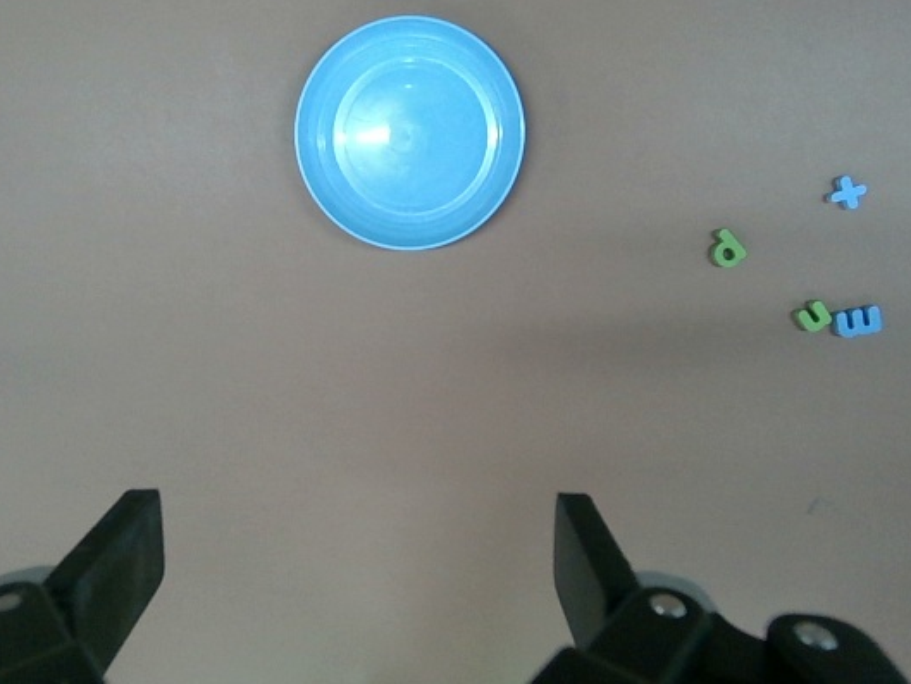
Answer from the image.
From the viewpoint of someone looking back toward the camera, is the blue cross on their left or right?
left
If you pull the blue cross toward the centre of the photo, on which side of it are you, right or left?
left
